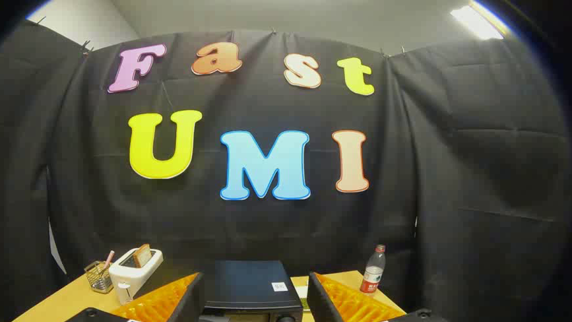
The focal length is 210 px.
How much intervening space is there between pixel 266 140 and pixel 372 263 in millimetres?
654

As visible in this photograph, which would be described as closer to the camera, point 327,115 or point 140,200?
point 140,200

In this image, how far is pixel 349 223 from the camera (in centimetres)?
87.4

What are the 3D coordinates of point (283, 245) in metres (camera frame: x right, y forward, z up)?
(-0.005, 0.794, -0.389)

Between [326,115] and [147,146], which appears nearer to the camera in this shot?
[147,146]

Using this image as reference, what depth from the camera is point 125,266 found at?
0.38 m

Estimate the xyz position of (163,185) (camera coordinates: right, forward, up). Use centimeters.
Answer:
(-47.5, 72.9, -9.6)

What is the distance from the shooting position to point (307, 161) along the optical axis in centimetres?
87.6

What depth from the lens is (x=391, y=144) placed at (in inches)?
36.89

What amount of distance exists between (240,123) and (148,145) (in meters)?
0.40

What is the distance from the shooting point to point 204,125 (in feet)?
2.65

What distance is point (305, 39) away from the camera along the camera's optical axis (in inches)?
39.88

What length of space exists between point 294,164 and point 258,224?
0.31 metres

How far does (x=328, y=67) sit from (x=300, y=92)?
0.27m

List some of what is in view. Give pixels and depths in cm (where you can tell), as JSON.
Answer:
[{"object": "wire basket", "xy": [99, 275]}, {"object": "black toaster oven", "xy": [247, 308], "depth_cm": 28.1}, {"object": "plastic bottle", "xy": [375, 268], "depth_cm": 54.7}, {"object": "white slot toaster", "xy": [134, 270], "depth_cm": 35.9}]

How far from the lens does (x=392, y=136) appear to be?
3.098 feet

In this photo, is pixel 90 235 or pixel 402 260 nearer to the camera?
pixel 90 235

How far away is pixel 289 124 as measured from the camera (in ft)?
2.92
